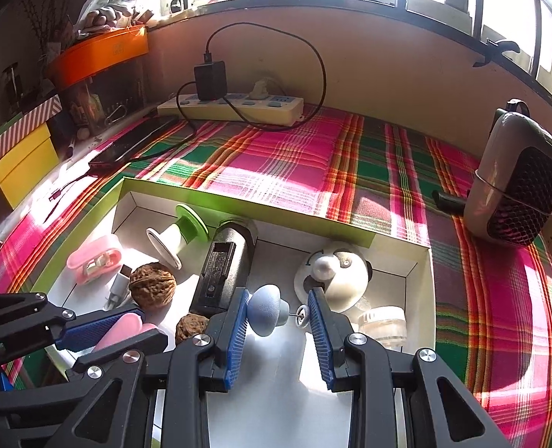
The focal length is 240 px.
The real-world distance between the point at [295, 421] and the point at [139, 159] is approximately 31.8 centimetres.
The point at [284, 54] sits 34.4 centimetres from the camera.
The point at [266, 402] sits 9.6 centimetres from the camera.
